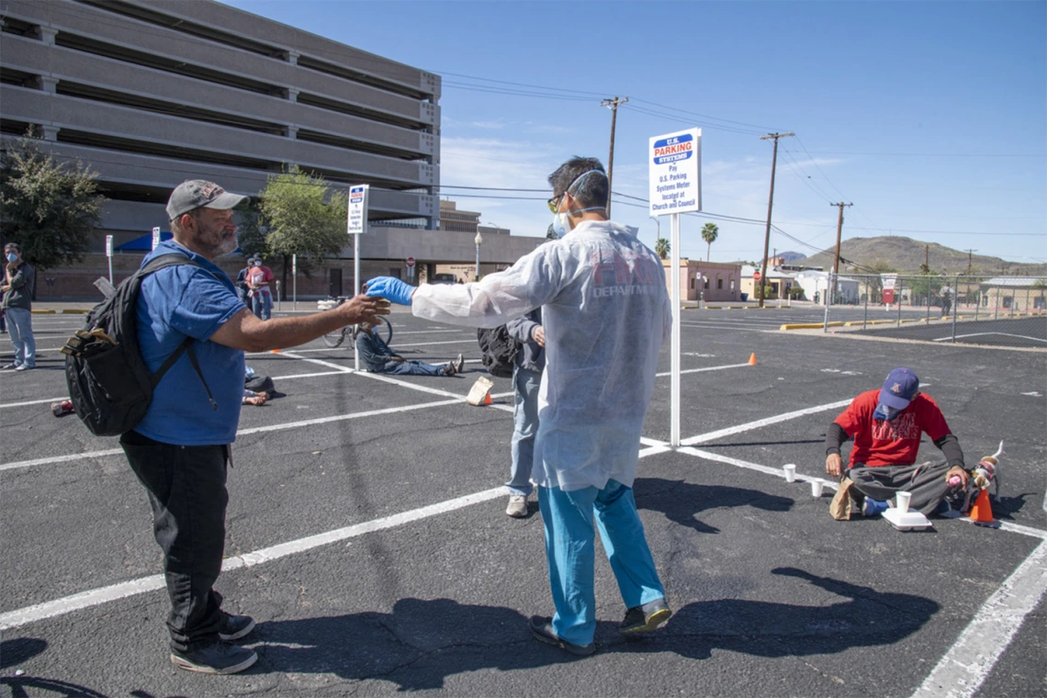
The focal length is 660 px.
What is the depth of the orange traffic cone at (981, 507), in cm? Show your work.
Endpoints: (981, 489), (981, 522)
Real size ~ 22.4 cm
Size in pixels = 522 - 489 = 33 px
Distance = focal length * real size / size in pixels = 660 * 22.4 / 33 = 448.0 cm
